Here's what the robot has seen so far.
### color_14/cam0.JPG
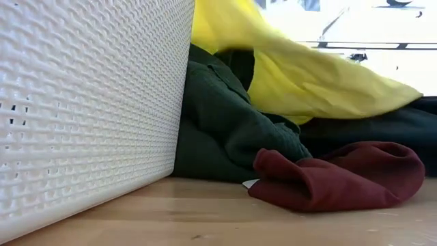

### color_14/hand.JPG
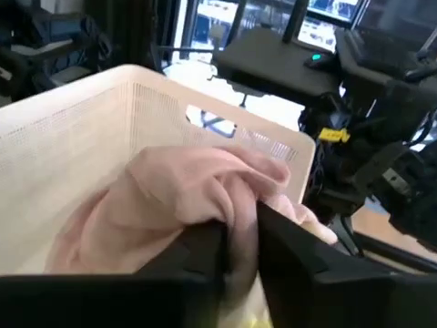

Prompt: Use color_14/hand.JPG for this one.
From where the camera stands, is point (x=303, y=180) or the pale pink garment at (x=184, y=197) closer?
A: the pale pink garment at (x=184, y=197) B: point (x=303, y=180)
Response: A: the pale pink garment at (x=184, y=197)

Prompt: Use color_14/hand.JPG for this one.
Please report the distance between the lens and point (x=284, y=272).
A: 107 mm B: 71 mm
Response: B: 71 mm

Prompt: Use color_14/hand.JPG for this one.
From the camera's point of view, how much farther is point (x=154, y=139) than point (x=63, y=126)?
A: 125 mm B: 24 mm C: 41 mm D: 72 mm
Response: A: 125 mm

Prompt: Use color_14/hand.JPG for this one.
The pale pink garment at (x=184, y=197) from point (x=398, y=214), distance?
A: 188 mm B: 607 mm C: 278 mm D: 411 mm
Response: C: 278 mm

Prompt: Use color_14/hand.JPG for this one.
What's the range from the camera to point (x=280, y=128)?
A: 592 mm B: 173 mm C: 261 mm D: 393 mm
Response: D: 393 mm

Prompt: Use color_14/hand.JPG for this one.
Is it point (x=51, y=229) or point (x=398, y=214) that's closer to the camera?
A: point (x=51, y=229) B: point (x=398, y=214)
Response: B: point (x=398, y=214)

